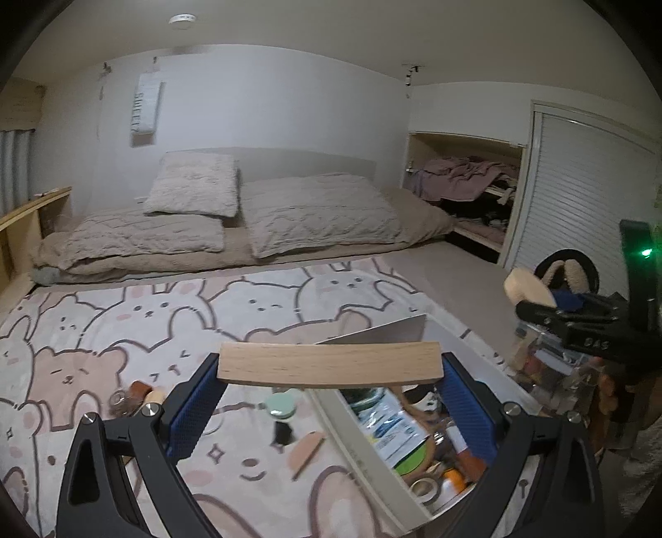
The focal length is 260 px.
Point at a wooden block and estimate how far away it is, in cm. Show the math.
Position in the image: (265, 365)
Edge pixels: (330, 344), (330, 387)
Size in the image = 387 − 344 = 43 px
Actual size ≈ 1.8 cm
Distance = focal length × actual size ÷ size in the image = 260 × 1.8 ÷ 43 = 10.9 cm
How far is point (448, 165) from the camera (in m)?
1.206
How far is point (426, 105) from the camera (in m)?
1.180
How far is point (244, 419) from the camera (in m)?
0.359
